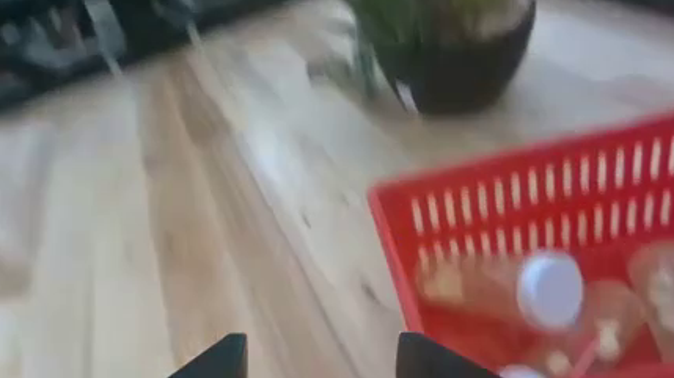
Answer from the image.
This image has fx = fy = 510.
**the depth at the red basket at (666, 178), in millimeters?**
216 mm.

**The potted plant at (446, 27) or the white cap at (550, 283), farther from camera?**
The potted plant.

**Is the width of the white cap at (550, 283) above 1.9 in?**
No.

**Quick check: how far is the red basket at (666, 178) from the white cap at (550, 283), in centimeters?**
9 cm.

